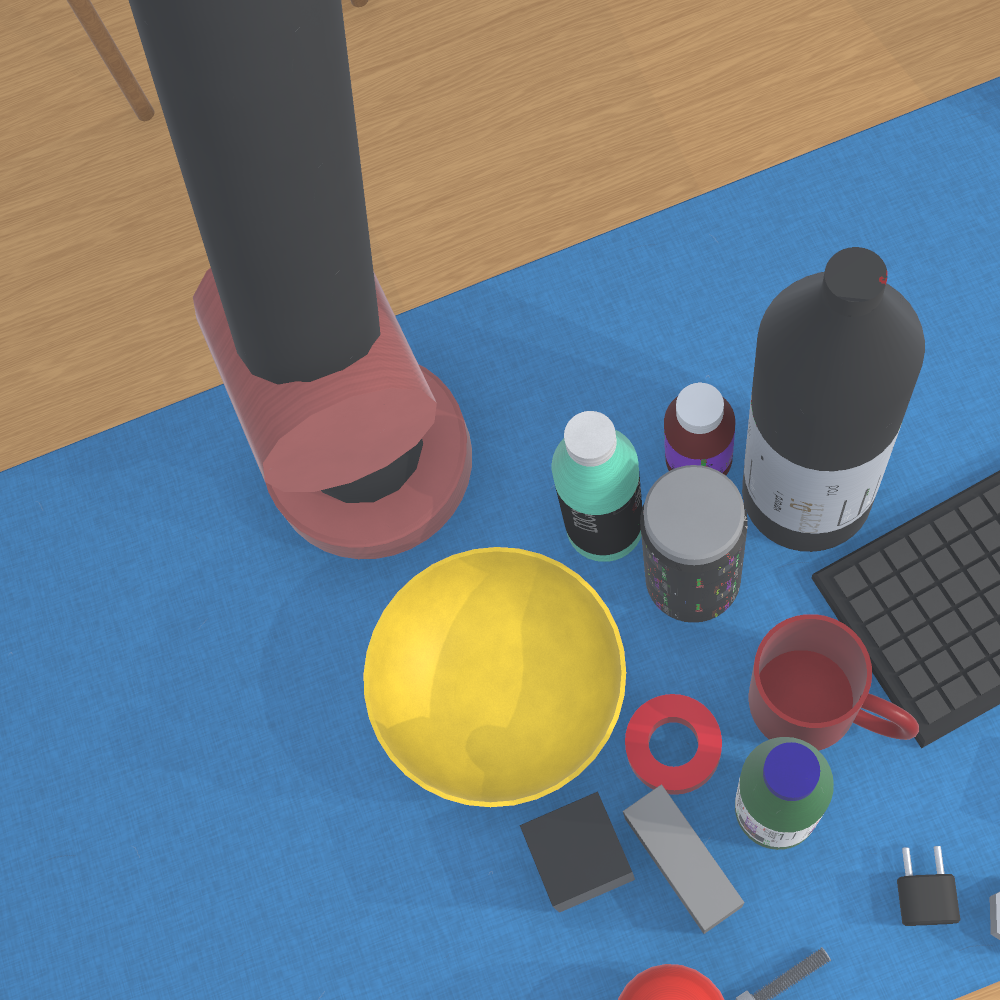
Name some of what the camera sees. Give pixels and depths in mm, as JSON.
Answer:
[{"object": "bottle", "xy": [699, 429], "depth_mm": 942}]

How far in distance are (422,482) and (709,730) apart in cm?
25.3

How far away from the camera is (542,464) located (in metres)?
1.04

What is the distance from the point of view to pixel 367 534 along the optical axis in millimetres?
1002

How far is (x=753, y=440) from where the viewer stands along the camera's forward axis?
894mm

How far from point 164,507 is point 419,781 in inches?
11.55

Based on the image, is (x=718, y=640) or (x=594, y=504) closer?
(x=594, y=504)

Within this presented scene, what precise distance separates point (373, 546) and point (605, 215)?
1262mm

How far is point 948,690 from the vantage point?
37.00 inches

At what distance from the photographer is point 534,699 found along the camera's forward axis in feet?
3.22

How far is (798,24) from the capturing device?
87.75 inches

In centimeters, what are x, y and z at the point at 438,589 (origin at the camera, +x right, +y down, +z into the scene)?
(-4.1, 5.9, 98.2)

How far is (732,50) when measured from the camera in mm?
2227

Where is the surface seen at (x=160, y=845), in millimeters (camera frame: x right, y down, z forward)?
(-225, 229, 984)

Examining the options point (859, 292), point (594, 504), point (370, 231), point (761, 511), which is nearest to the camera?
point (859, 292)

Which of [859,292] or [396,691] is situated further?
[396,691]

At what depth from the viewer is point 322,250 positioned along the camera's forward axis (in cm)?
71.5

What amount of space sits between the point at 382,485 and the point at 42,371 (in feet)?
4.42
